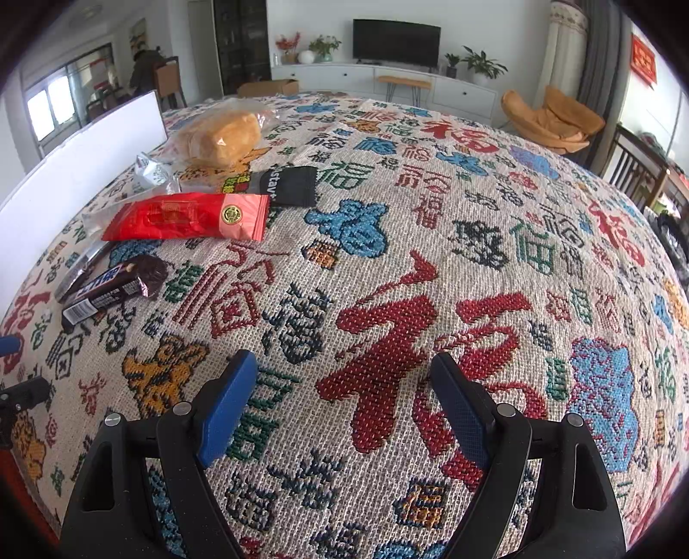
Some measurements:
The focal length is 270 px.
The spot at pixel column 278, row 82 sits 209 cm from the camera.
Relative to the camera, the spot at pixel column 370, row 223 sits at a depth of 18 cm.
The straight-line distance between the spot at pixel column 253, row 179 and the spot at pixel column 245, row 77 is 340 cm.
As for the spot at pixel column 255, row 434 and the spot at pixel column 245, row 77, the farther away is the spot at pixel column 245, row 77.
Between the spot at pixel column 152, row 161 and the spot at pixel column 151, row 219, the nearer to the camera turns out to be the spot at pixel column 151, row 219.
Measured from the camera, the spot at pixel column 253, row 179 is 19 cm away.
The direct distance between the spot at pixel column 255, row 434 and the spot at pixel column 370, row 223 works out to 15 cm.
